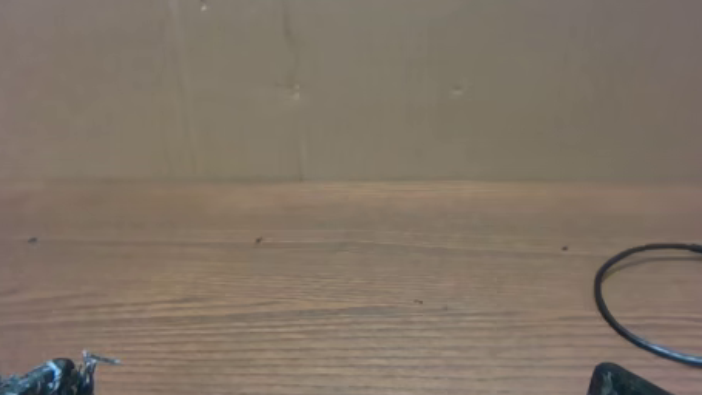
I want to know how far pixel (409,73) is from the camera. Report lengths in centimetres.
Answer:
58.3
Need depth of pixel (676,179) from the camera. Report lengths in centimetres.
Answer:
58.0
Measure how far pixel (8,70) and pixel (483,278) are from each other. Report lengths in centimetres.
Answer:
66.0
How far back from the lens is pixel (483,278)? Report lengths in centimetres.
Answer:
43.2
